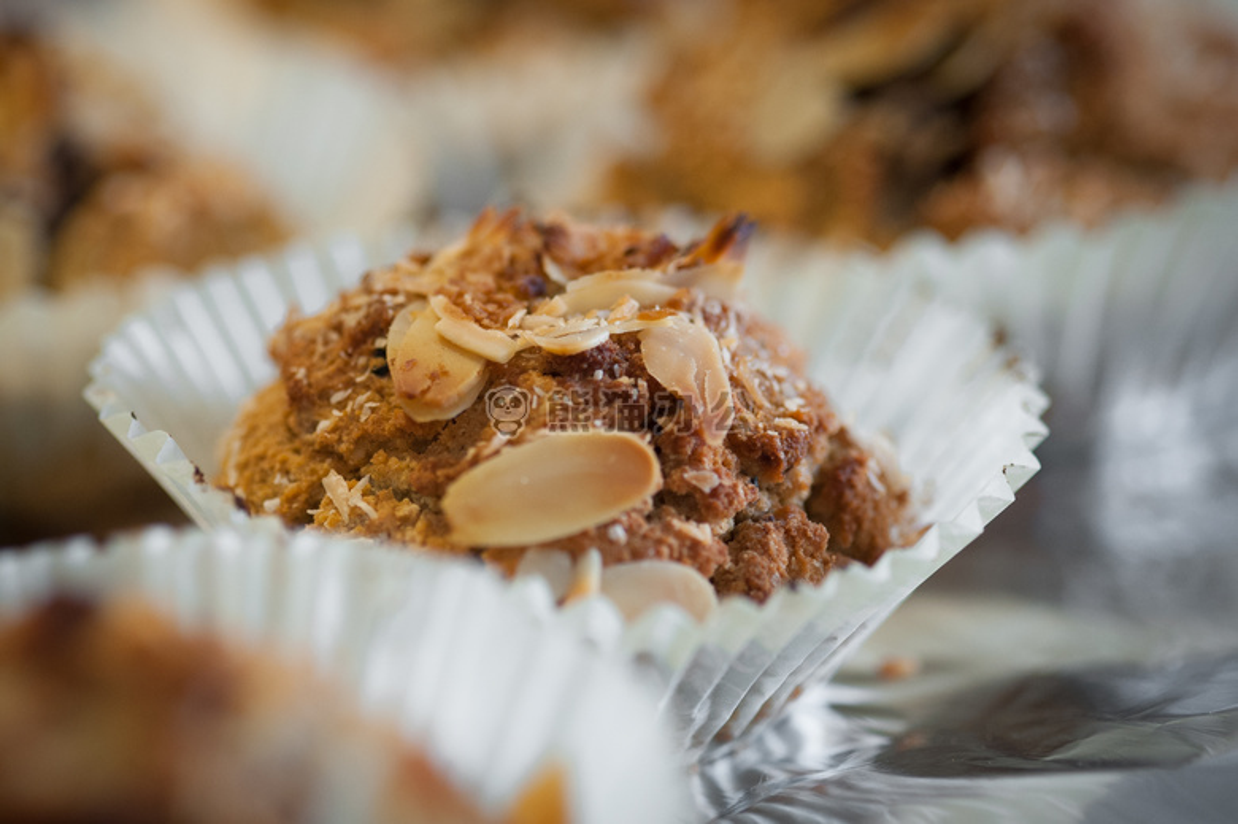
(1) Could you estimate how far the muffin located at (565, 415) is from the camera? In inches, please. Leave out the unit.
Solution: 5.1
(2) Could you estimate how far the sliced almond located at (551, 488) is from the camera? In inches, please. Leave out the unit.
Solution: 4.9
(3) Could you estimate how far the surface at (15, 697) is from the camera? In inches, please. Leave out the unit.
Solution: 4.2
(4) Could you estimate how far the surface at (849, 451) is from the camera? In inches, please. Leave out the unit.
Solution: 5.7
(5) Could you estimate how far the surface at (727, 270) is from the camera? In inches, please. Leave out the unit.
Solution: 5.7
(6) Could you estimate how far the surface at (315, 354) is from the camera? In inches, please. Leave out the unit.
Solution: 5.7
